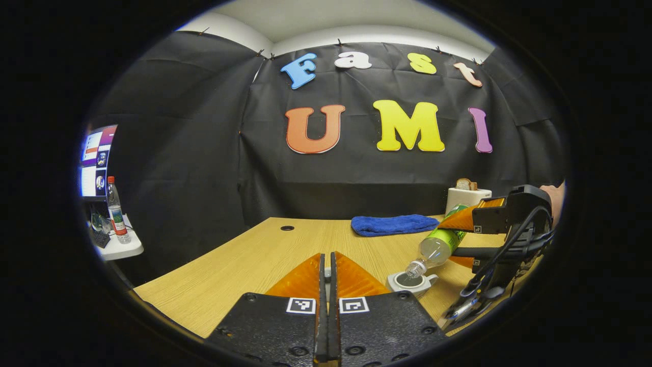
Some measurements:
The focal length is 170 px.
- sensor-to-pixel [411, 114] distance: 621 millimeters.
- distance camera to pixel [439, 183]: 604 millimeters.
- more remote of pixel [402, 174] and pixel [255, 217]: Pixel [255, 217].
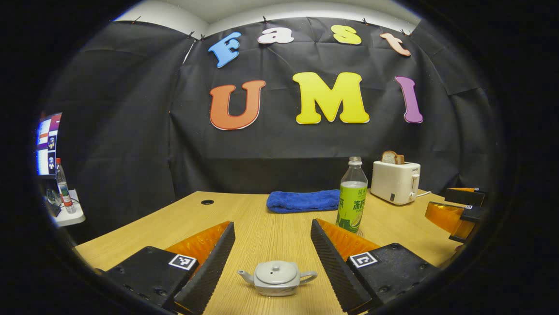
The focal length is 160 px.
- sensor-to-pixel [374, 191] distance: 536 millimeters.
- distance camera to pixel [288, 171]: 655 millimeters.
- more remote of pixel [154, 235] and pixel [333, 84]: Pixel [333, 84].
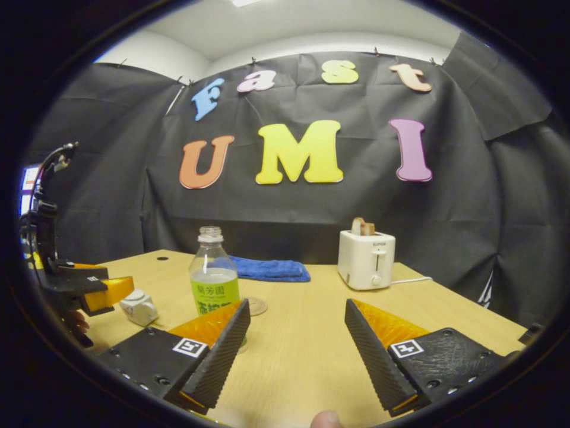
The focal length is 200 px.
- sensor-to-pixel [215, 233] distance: 222 millimeters.
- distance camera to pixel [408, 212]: 587 millimeters.
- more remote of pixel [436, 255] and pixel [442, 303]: Pixel [436, 255].
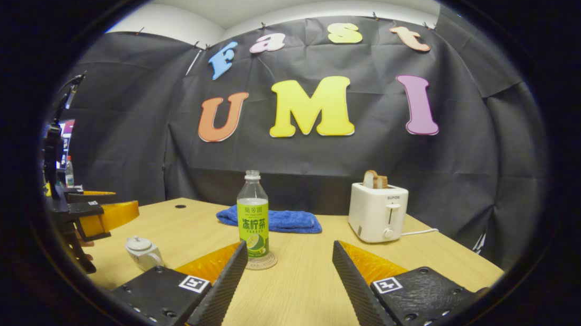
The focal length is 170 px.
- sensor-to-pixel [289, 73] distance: 761 millimeters.
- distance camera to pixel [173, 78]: 973 millimeters.
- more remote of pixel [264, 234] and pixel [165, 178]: Pixel [165, 178].
